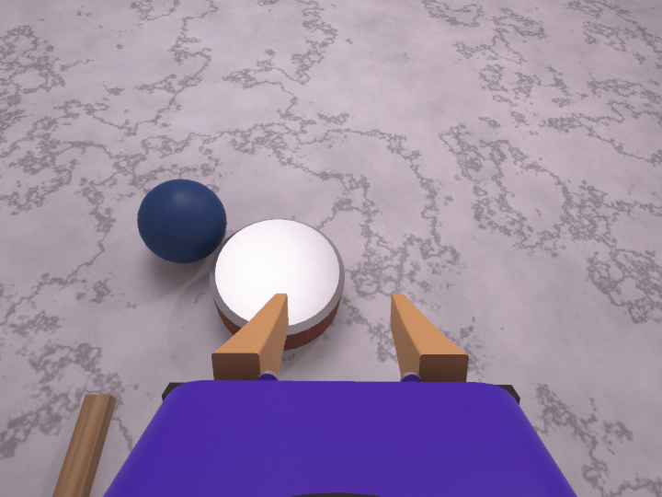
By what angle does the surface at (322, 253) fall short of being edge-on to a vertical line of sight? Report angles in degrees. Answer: 90
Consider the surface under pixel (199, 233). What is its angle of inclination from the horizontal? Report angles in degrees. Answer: 61
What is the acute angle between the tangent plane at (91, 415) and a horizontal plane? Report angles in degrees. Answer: 0
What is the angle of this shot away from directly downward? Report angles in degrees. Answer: 34
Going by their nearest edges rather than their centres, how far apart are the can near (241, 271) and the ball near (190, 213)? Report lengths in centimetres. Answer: 0.6
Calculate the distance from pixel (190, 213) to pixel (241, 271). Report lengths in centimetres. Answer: 4.7
